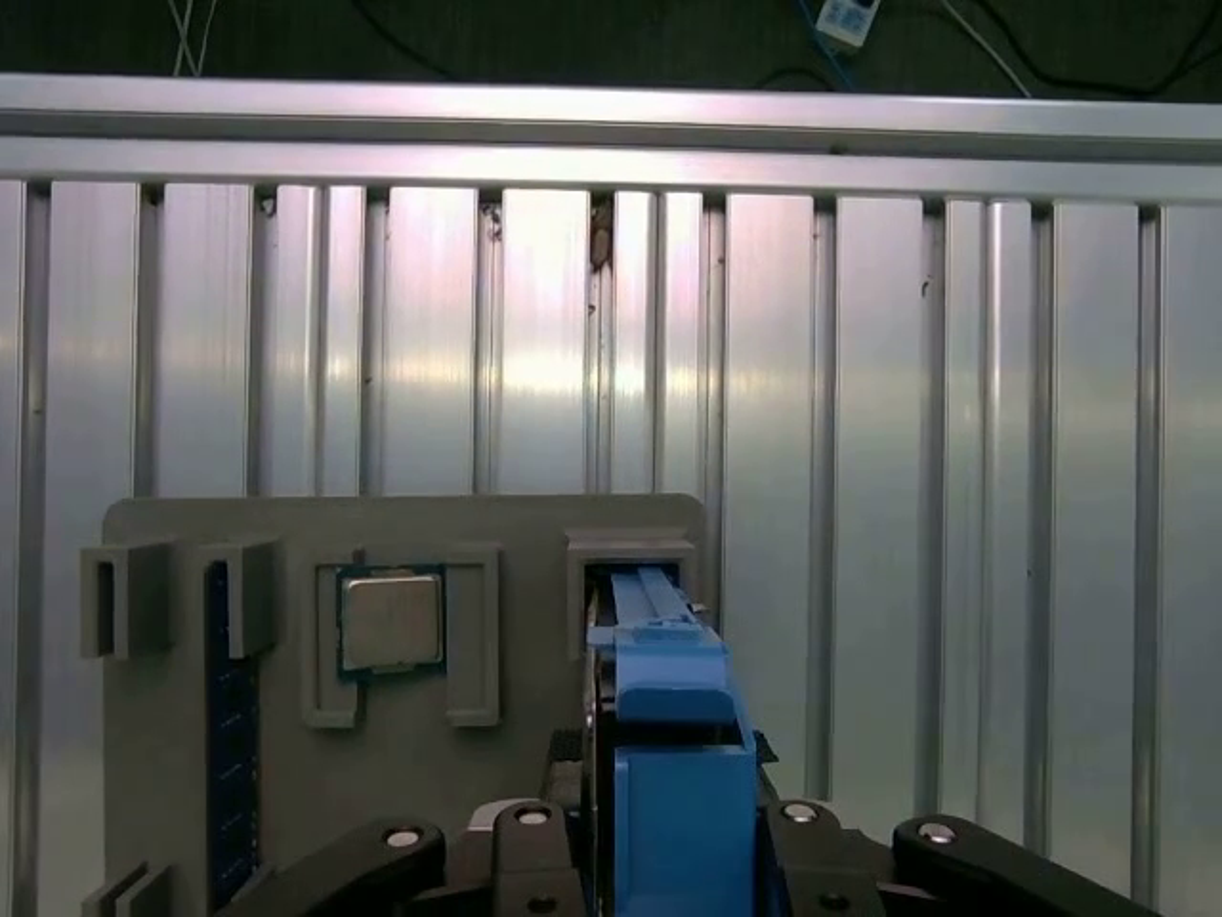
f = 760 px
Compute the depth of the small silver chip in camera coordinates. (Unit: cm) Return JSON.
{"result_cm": 25.1}
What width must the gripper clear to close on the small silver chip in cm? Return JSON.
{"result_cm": 3.2}
